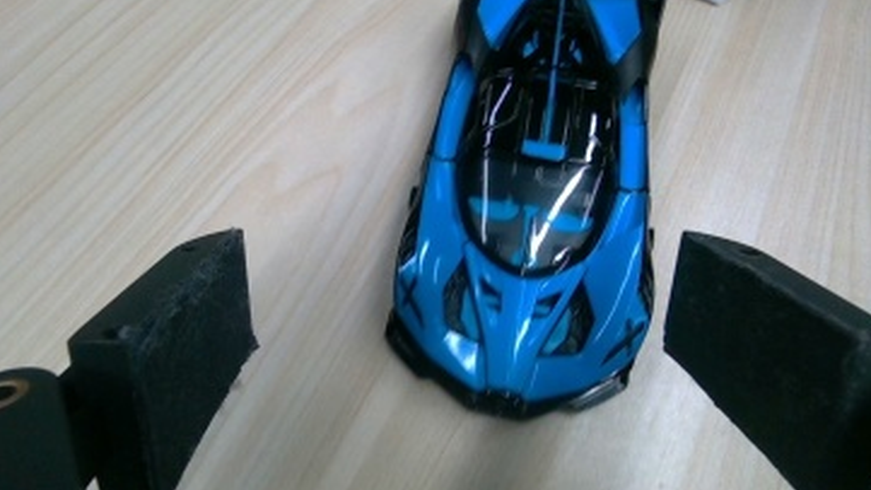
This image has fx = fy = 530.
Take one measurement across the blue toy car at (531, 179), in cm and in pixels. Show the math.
Physical size ≈ 6.3 cm
Endpoints: (423, 164), (647, 197)
Size in the image = √((647 - 423)² + (197 - 164)²) = 226 px
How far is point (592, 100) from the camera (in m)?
0.15
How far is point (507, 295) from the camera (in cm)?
13.5
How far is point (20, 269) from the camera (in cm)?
16.5
